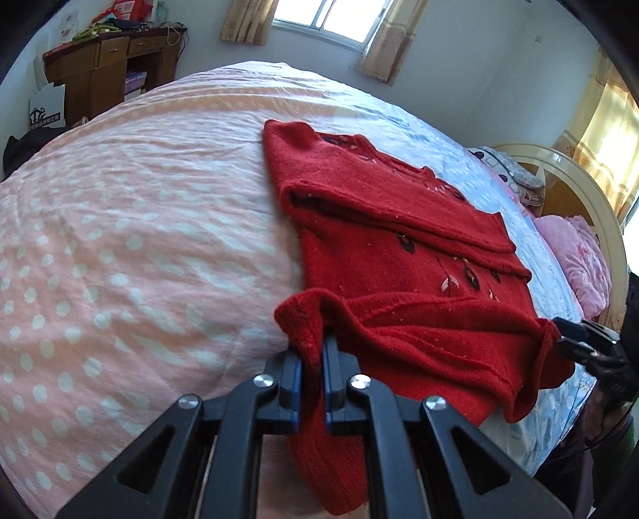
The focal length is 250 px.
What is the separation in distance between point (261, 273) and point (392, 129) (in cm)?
59.0

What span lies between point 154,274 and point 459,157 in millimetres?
1087

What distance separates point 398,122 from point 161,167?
2.600 ft

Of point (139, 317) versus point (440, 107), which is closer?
point (139, 317)

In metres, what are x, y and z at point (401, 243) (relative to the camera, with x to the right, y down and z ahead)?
(0.075, -0.024, 0.193)

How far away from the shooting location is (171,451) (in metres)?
0.045

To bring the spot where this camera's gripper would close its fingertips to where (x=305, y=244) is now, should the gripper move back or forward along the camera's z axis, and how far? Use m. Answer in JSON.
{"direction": "forward", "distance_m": 0.027}

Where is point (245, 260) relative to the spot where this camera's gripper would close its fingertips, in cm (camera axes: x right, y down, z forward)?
(-3.8, -4.1, 0.5)

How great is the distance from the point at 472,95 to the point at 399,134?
210.0cm

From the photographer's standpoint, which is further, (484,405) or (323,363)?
(484,405)

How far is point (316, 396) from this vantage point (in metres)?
0.097

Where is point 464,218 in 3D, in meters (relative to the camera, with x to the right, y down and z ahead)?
(0.205, -0.073, 0.275)

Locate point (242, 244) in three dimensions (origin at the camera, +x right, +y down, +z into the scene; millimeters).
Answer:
(-41, -17, 142)

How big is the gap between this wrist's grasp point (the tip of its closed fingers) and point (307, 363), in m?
0.035

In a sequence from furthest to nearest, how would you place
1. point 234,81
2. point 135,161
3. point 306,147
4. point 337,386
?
point 234,81 > point 306,147 > point 135,161 > point 337,386

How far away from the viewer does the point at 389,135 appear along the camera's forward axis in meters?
0.474

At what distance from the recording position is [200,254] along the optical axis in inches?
4.98

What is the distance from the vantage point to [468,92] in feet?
4.759

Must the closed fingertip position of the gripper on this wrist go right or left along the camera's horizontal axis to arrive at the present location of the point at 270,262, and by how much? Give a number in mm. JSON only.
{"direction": "left", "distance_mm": 24}

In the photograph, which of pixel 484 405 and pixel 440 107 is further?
pixel 440 107

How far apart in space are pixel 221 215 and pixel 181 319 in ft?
0.244

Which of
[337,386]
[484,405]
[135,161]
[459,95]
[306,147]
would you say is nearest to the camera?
[337,386]

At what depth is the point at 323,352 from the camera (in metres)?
0.097

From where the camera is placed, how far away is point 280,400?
0.239ft

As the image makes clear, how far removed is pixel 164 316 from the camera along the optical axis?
3.94 inches

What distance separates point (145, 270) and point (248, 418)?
9.7 cm

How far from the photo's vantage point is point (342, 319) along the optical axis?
0.386 ft
